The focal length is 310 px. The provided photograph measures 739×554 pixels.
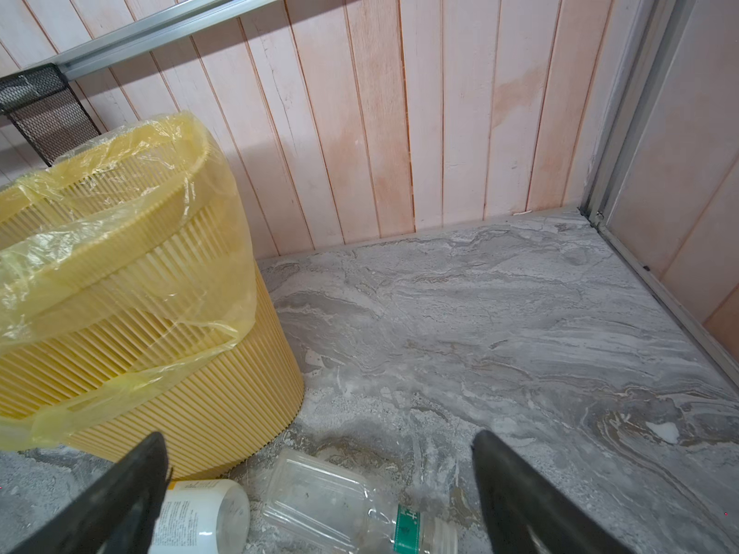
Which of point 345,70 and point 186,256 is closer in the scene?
point 186,256

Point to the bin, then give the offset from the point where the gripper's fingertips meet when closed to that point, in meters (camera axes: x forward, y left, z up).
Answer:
[165, 383], offset (0.113, 0.136, -0.024)

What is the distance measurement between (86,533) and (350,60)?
1.605 feet

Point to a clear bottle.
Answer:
(329,495)

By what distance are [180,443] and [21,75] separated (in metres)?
0.481

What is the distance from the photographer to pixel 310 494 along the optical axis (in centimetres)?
27.4

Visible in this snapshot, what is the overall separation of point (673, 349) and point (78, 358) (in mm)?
541

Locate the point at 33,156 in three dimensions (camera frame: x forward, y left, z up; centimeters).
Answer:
(49.2, 63.7, 21.5)

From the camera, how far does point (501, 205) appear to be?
1.913 ft

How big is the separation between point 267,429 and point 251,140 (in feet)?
1.346

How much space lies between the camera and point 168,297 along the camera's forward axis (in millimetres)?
182

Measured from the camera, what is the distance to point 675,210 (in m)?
0.458

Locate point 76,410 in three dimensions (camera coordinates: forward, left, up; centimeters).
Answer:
(17.8, 19.3, -8.3)

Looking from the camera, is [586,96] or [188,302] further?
[586,96]

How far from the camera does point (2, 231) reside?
10.03 inches

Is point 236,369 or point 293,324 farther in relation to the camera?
point 293,324

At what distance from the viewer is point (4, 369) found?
0.469 feet

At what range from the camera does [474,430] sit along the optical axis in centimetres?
35.1

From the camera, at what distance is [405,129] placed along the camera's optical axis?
0.487 meters
